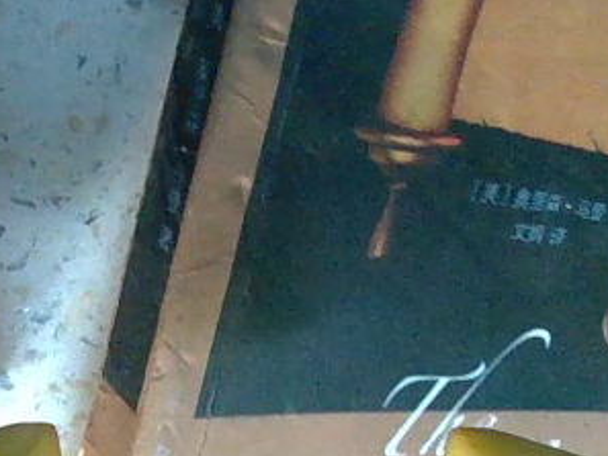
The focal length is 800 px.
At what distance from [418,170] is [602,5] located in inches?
1.42

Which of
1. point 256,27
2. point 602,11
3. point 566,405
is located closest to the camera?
point 256,27

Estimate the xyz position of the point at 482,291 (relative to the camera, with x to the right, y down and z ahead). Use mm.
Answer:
(26, 9, 120)

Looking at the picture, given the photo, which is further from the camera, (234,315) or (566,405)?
(566,405)

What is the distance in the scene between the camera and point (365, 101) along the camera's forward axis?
0.323ft

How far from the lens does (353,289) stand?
0.353 feet

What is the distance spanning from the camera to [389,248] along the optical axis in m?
0.11

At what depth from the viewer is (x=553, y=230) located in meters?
0.12

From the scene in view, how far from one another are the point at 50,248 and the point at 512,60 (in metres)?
0.07

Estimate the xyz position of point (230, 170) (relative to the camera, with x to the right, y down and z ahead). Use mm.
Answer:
(-9, -7, 93)

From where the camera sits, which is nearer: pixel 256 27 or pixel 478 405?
pixel 256 27

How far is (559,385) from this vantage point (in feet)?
0.45

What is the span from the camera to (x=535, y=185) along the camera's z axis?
0.12 m

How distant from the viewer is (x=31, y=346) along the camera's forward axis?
0.341 ft

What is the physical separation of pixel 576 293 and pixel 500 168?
29mm

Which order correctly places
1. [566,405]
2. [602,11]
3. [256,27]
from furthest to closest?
[566,405] → [602,11] → [256,27]

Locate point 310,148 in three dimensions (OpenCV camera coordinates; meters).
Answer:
(0.001, -0.010, 0.097)

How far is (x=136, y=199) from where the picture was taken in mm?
104

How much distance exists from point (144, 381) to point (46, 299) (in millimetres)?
18

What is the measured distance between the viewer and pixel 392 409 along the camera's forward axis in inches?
4.68

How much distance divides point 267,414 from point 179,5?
0.179 ft

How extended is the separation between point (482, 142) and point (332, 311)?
0.03 meters
